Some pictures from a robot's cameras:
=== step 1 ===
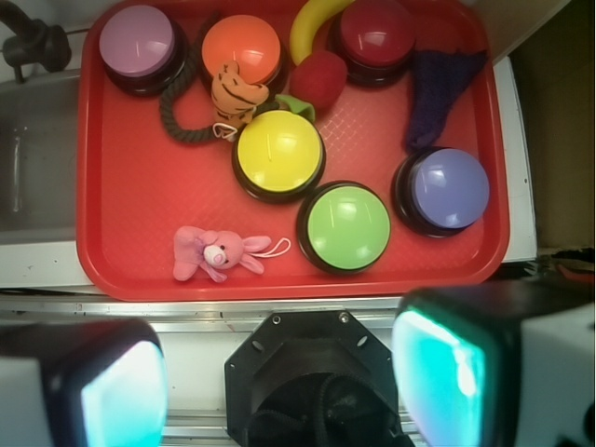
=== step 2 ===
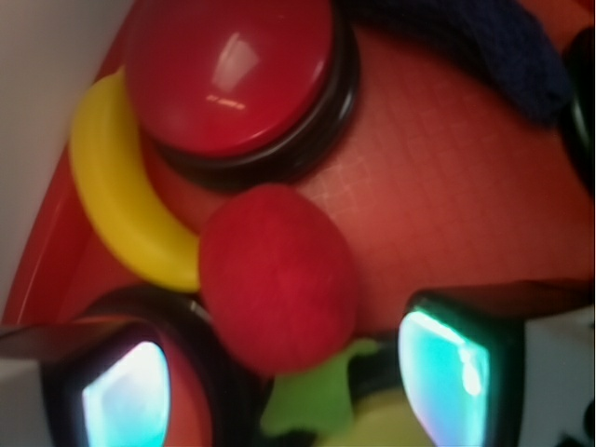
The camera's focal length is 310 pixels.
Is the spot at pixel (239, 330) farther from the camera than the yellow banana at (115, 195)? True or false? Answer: False.
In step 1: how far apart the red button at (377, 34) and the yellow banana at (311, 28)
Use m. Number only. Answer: 0.061
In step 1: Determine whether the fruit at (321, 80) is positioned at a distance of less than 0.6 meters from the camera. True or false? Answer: True.
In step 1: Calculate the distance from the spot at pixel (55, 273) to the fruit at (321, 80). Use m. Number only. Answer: 0.307
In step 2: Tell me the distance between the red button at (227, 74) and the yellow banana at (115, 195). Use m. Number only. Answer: 0.056
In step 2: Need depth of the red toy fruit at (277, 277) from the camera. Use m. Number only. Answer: 0.075
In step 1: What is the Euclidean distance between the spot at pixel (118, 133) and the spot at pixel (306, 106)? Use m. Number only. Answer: 0.184
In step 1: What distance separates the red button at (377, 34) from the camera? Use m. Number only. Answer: 0.269
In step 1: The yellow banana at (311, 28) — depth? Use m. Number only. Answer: 0.280
